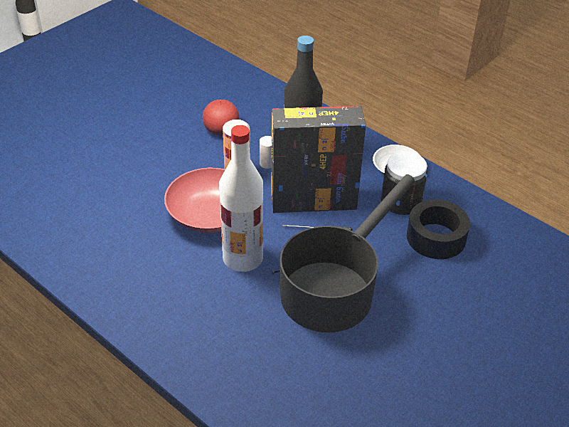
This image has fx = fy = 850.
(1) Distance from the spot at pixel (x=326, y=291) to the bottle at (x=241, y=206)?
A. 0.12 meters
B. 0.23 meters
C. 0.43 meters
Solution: B.
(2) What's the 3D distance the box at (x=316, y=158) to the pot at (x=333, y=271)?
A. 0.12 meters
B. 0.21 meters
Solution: B.
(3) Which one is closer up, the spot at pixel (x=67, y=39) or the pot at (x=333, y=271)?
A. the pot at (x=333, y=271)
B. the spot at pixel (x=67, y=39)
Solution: A.
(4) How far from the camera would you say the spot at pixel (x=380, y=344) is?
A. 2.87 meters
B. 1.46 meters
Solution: B.
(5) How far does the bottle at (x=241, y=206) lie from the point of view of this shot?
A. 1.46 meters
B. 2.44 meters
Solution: A.
